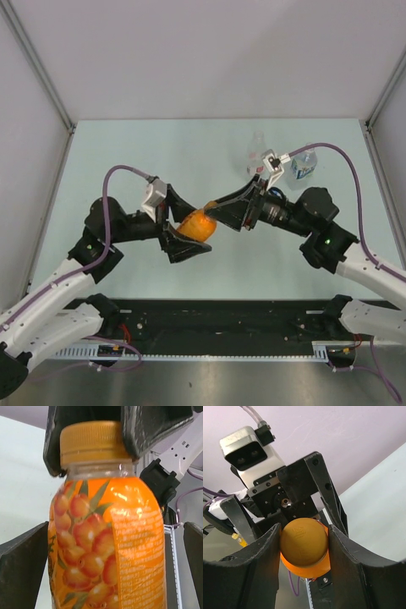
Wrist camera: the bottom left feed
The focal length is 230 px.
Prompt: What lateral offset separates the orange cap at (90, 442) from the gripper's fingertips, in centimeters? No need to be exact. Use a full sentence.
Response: The lateral shift required before the jaws line up with the orange cap at (90, 442) is 1 cm to the left.

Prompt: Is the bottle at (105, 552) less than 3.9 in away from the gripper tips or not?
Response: yep

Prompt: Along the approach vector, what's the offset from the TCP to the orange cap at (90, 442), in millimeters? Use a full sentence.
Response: Along the gripper's pointing direction, the orange cap at (90, 442) lies ahead of the fingertips by 5 mm.

